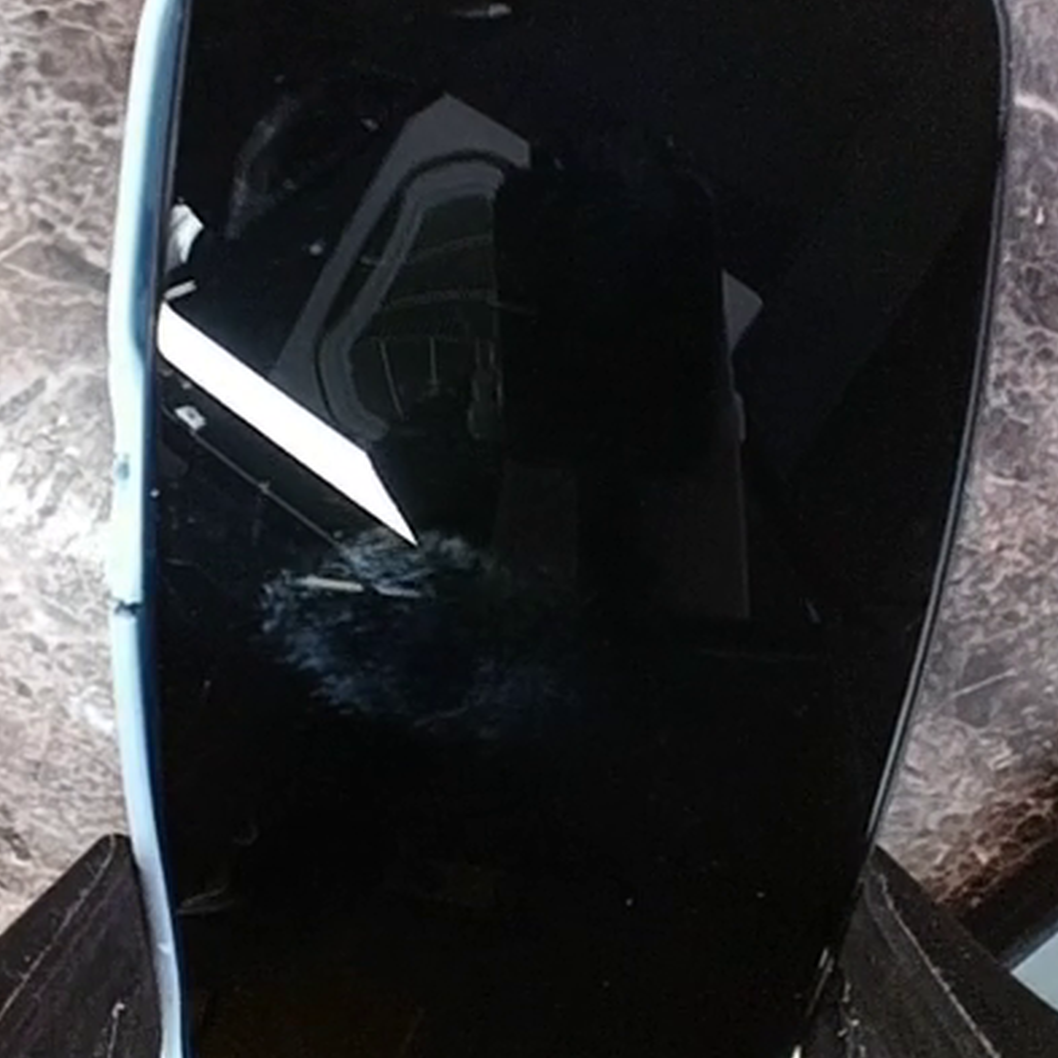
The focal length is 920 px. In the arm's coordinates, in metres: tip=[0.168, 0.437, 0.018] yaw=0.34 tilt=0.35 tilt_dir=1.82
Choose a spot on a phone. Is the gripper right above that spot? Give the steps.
Phone: pixel (550, 259)
Where the gripper would land: (479, 893)
Error right in the image: about 0.008 m
Error up in the image: about 0.067 m
Image right, in the arm's axes = (cos(yaw), sin(yaw)) = (cos(0.34), sin(0.34)) = (0.943, 0.333)
Image up, in the arm's axes = (-sin(yaw), cos(yaw)) = (-0.333, 0.943)
Move = error right * image right + error up * image up = 0.008 * (0.943, 0.333) + 0.067 * (-0.333, 0.943) = (-0.015, 0.066) m
Target = tip + move = (0.168, 0.437) + (-0.015, 0.066) = (0.153, 0.503) m
Distance to move = sqrt((-0.015)^2 + 0.066^2) = 0.068 m
Lined up (within 0.02 m)? 0.068 >= 0.02, so no
